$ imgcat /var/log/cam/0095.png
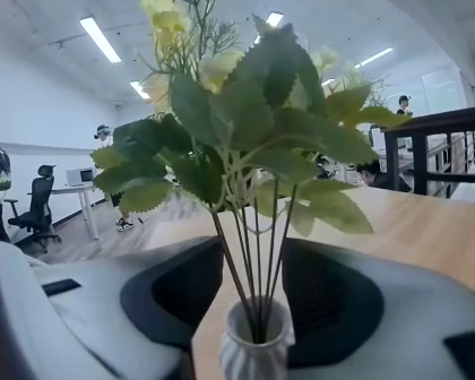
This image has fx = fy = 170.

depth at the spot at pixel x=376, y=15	1.63 metres.
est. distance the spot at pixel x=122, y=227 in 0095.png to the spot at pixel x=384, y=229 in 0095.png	3.12 metres.
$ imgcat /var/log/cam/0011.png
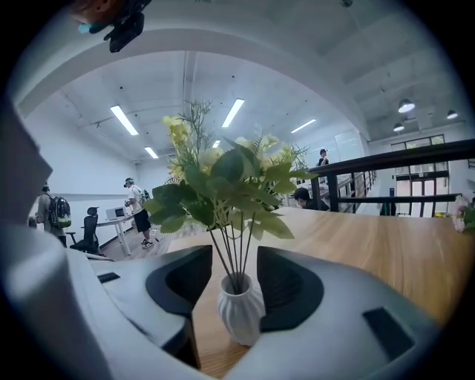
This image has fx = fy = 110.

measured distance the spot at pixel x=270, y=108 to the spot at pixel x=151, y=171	5.75 metres.
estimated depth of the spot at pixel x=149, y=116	2.25 metres.
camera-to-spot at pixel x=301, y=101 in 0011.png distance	2.93 metres.
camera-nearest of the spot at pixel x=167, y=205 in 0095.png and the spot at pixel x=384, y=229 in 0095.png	The spot at pixel x=384, y=229 in 0095.png.
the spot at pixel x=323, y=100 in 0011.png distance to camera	2.77 metres.
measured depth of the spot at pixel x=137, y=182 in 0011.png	4.30 metres.
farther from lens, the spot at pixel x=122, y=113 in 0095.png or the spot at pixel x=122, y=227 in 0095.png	The spot at pixel x=122, y=113 in 0095.png.
